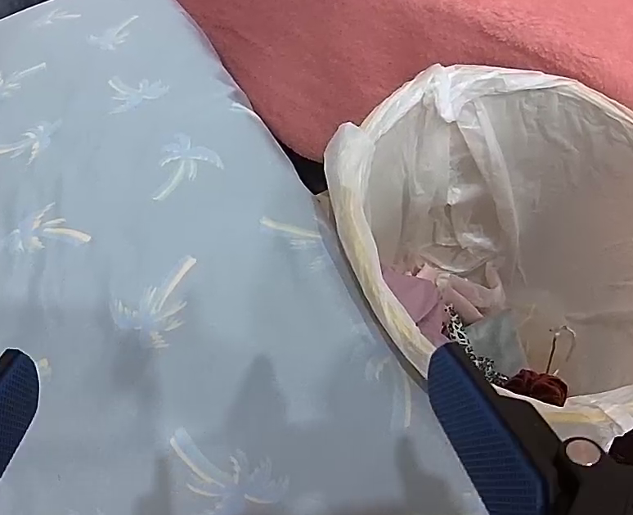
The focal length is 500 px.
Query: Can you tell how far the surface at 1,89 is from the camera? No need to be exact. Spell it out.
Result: thirteen inches
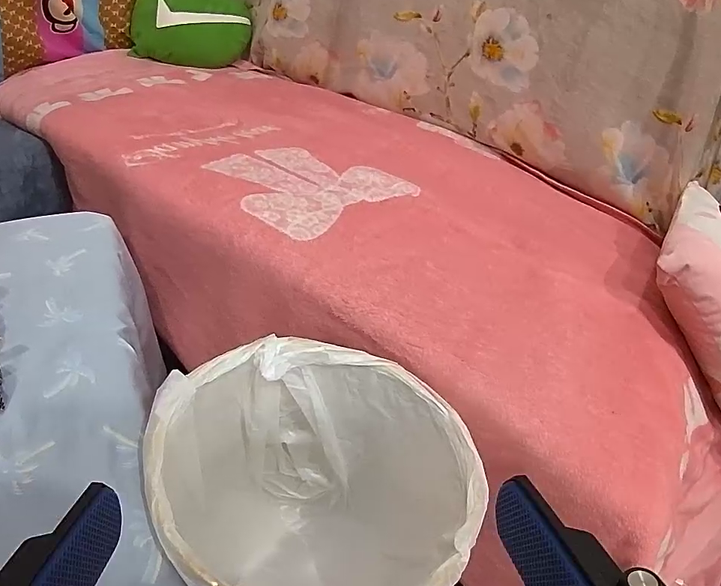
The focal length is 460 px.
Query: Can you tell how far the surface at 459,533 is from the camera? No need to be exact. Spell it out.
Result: eleven inches
